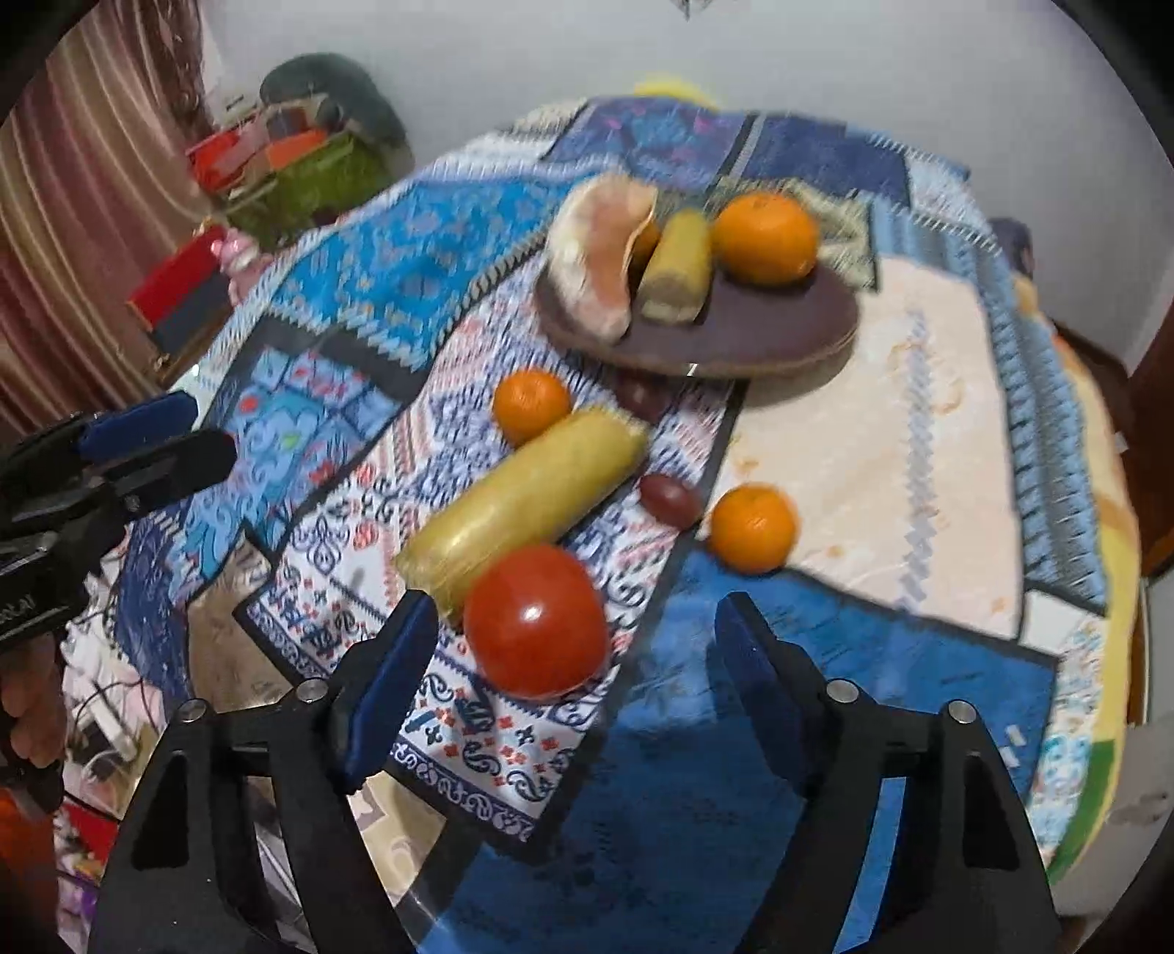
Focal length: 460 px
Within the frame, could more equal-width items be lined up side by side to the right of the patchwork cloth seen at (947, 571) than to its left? no
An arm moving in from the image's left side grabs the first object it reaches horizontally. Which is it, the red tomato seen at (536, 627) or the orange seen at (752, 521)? the red tomato
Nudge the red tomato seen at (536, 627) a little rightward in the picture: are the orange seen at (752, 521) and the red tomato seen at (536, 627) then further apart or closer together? closer together
